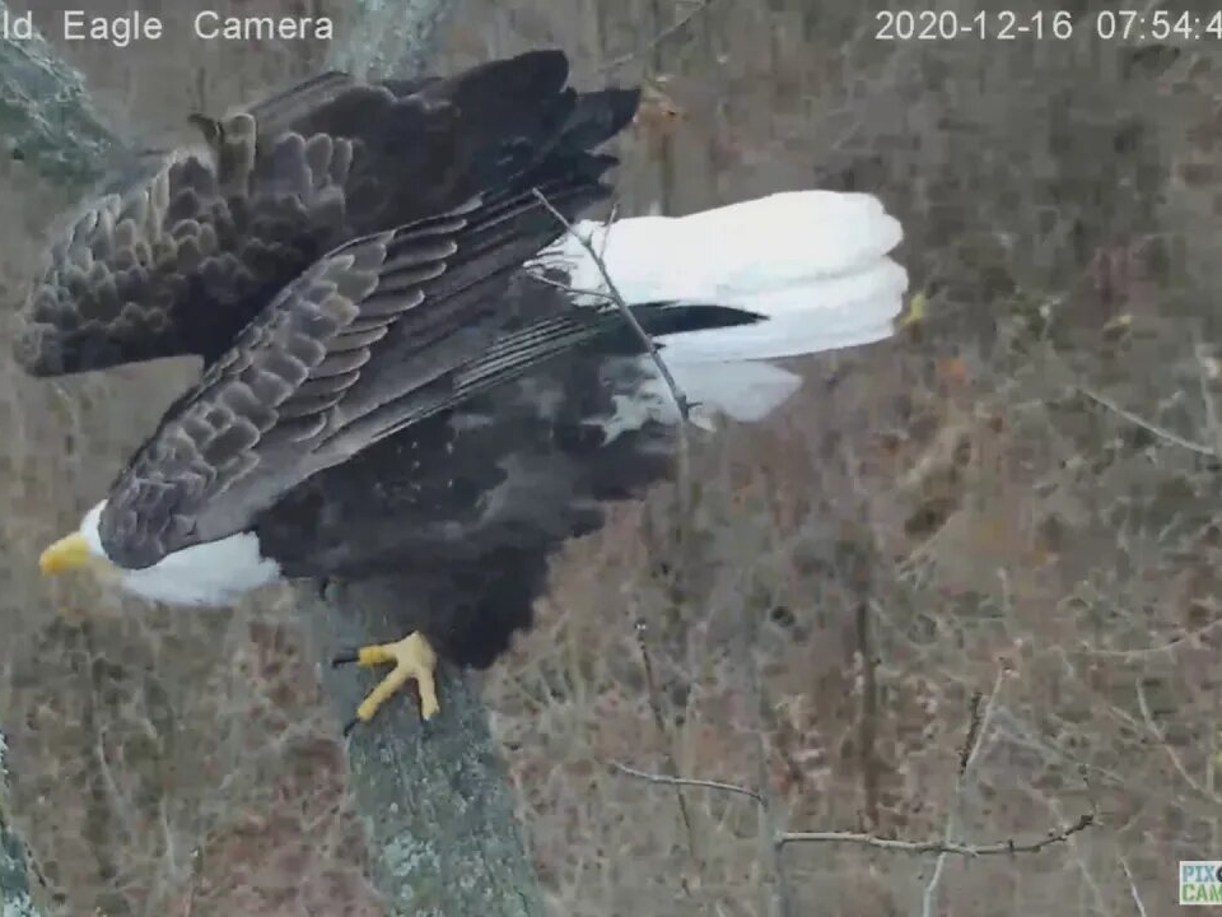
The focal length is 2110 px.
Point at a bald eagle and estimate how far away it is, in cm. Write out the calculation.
Position in the image: (420, 338)
Edge pixels: (29, 371), (896, 240)
Size in pixels = sqrt((896 - 29)**2 + (371 - 240)**2) = 877 px
True size ~ 72.0 cm
Depth = focal length * true size / size in pixels = 2110 * 72.0 / 877 = 173.2 cm
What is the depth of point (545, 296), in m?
1.722
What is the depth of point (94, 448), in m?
2.106
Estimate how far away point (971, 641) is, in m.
2.157
